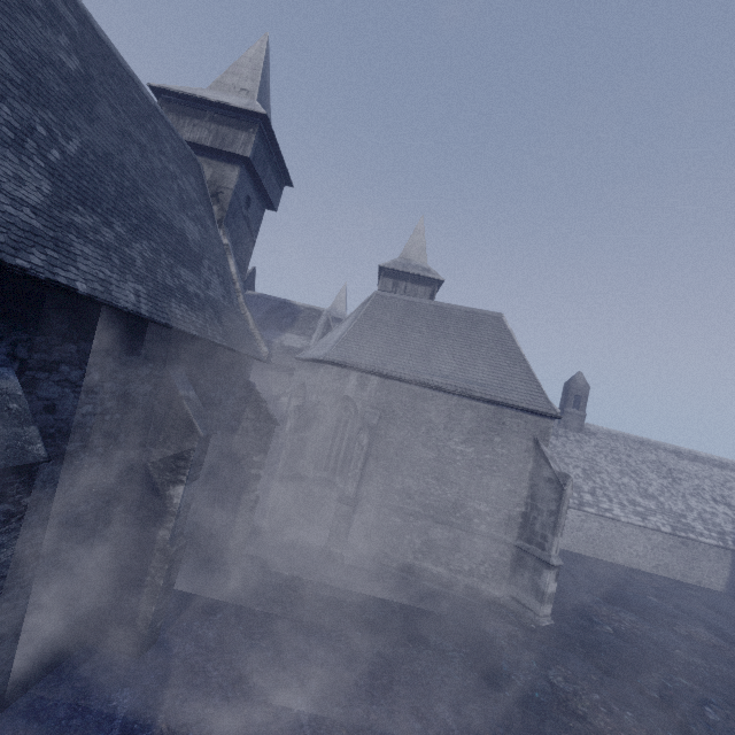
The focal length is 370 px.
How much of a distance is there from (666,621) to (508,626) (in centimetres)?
993

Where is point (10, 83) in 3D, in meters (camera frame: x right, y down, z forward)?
(-5.19, -4.14, 5.35)

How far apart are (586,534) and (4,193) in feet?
101

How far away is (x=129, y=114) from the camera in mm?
8836

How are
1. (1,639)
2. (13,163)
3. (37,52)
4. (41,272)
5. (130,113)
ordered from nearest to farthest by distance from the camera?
(41,272)
(13,163)
(1,639)
(37,52)
(130,113)

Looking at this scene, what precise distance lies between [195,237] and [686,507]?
114ft

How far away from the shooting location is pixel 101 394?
6488 millimetres

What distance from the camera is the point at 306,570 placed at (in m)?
13.2

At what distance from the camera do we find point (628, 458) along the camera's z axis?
29.1 metres

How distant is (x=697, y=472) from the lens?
29.3 m

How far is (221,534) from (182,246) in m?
9.35

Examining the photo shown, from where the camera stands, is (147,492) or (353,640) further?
(353,640)

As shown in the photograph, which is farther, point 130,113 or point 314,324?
point 314,324

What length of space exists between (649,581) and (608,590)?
5986 millimetres

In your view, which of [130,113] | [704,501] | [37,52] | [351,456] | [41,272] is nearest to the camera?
[41,272]

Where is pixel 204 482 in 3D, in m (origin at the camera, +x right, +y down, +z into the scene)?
(-5.16, 3.67, 11.67)

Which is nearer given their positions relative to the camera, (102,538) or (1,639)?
(1,639)

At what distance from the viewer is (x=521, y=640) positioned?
480 inches

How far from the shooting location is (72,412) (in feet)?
19.6

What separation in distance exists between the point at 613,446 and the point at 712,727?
22.7m

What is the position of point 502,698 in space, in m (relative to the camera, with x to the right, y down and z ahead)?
(3.40, 8.35, 9.26)

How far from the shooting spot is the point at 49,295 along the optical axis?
5105 millimetres

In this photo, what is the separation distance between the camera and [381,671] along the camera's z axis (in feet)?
30.0
